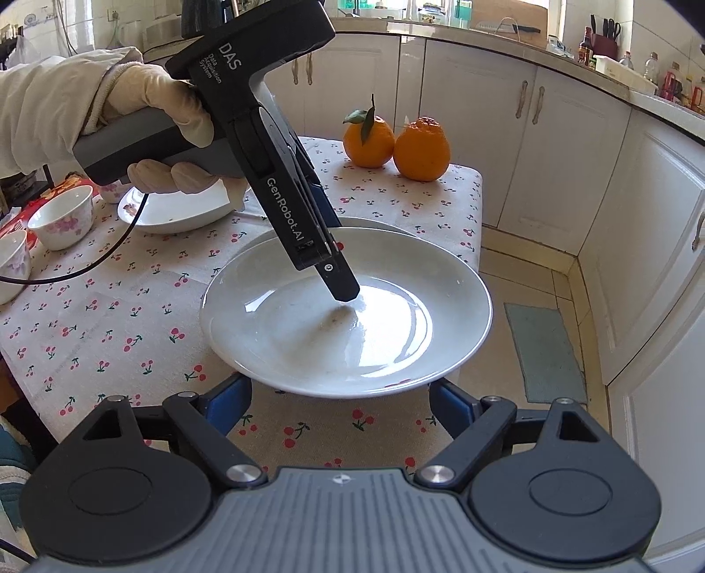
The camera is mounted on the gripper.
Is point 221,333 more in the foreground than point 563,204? yes
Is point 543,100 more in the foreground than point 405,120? yes
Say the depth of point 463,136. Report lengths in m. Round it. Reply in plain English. About 1.00 m from the camera.
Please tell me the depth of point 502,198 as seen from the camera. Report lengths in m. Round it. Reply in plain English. Roughly 1.09 m.
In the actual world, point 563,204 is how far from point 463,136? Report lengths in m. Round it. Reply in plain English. Best guess: 0.46 m.
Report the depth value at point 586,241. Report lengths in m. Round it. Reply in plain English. 1.01 m from the camera.
